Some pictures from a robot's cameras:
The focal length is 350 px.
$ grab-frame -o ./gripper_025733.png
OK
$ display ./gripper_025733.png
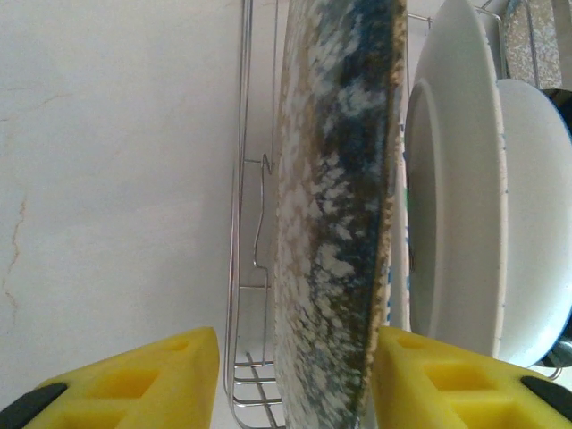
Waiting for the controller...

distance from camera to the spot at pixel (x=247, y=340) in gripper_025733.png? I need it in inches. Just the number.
11.9
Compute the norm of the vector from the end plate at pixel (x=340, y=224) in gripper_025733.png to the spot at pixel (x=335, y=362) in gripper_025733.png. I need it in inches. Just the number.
1.2
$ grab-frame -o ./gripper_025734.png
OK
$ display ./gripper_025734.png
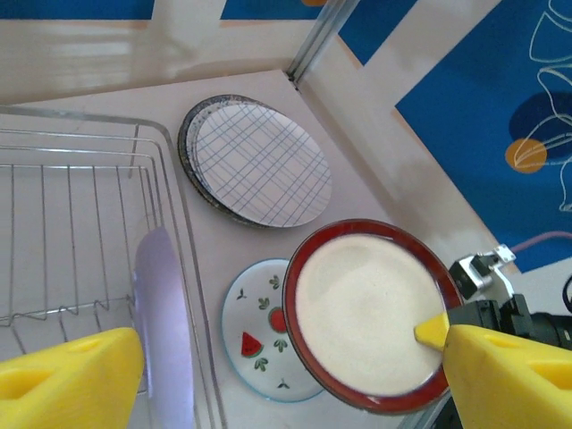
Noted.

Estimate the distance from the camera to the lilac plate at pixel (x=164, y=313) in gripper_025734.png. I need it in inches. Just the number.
10.9
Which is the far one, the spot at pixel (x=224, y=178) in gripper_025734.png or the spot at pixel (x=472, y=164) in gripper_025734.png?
spot at pixel (x=472, y=164) in gripper_025734.png
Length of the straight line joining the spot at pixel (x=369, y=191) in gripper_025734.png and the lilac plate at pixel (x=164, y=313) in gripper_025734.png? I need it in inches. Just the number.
22.8
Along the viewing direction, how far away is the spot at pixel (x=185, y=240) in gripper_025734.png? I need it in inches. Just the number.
20.4
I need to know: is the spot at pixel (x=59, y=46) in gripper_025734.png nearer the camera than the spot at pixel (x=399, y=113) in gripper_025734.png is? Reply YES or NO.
YES.
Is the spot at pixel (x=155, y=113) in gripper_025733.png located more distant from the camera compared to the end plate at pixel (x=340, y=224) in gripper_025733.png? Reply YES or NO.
YES.
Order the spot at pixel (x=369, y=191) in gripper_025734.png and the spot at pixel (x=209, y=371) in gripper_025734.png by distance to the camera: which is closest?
spot at pixel (x=209, y=371) in gripper_025734.png
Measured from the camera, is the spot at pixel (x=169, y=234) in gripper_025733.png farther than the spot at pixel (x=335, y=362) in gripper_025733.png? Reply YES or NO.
YES.
